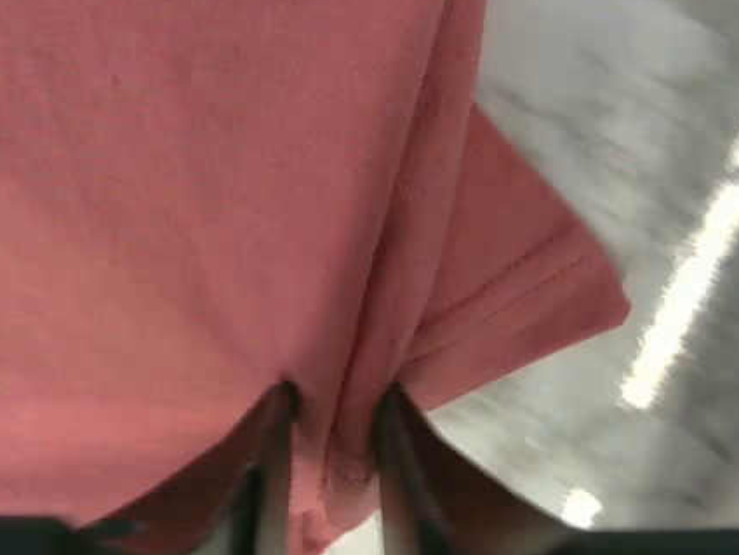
the brick-red t-shirt @ (x=87, y=155) range from camera: 14.4 centimeters
the brick-red t-shirt @ (x=87, y=155) left/right of gripper: left
